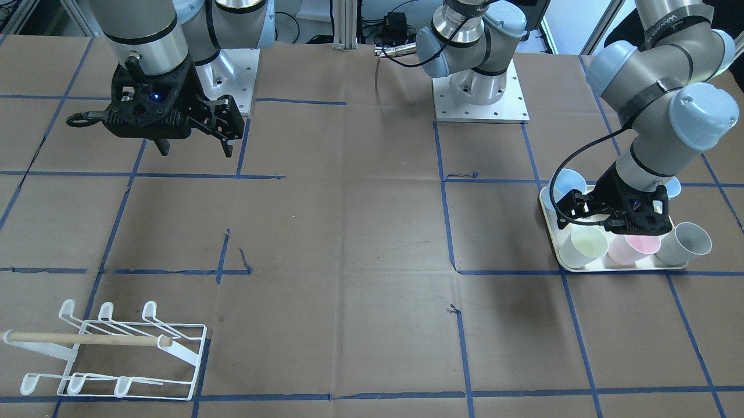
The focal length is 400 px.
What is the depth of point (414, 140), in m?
1.04
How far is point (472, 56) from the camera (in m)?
0.93
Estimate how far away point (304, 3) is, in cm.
236.4
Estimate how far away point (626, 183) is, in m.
0.61
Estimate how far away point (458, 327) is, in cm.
80.6
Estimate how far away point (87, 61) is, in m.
1.12
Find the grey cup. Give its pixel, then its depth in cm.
(688, 241), 87.9 cm
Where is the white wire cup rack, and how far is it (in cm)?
(147, 357), 74.7 cm
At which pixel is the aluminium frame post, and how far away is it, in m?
(345, 11), 1.088 m
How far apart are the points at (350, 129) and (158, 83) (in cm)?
62.4
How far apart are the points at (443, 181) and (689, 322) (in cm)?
58.6
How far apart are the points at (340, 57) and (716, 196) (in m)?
1.04
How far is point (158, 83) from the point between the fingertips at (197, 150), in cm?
16.3
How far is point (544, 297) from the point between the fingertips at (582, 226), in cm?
17.1
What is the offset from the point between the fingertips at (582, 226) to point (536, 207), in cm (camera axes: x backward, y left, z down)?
-17.4, 2.0, -3.9
